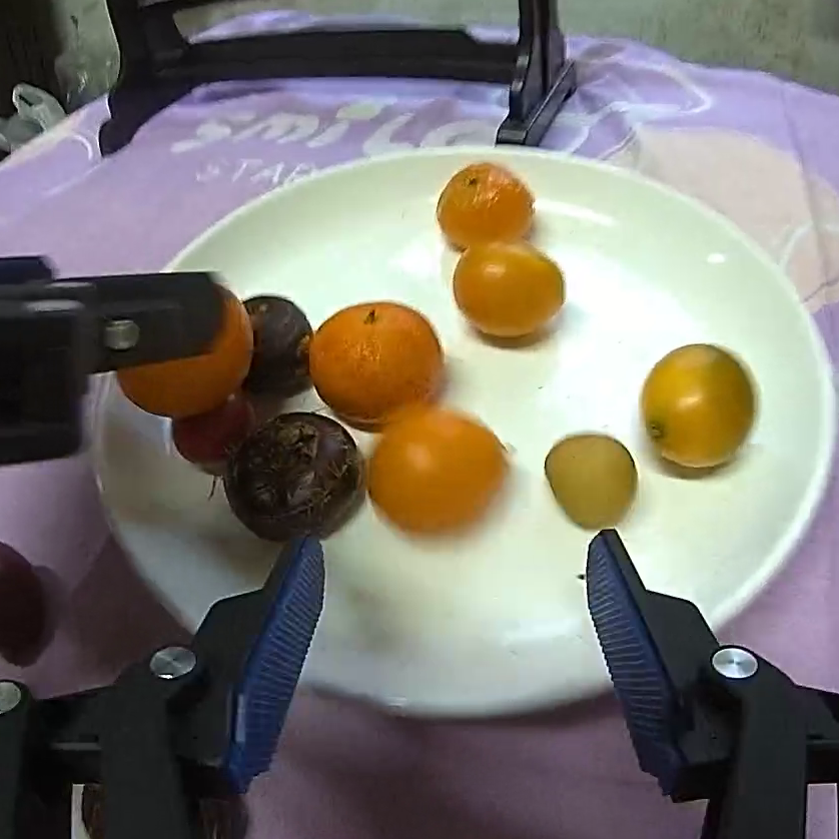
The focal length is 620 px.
Could you check if the white oval plate at <467, 625> is to the left or right of the small yellow fruit at <701, 389> in this image?
Answer:
left
in this photo, which way does the small yellow fruit at <701, 389> have to slide to end up at the orange at <378, 353>: right or left?
Answer:
left
To end up at the orange at <378, 353>, should the yellow-orange tomato at <506, 286> be nudged left or right?
Answer:
left
When the white oval plate at <467, 625> is moved to the yellow-orange tomato at <506, 286>, is the motion up or down in the image?
Answer:
up
Does the yellow-orange tomato at <506, 286> measure less than 78 mm in width? Write 1 for yes and 0 for no.
Answer:
1
In the camera image, is the small yellow fruit at <701, 389> up or down from the white oval plate at <467, 625>?
Answer:
up
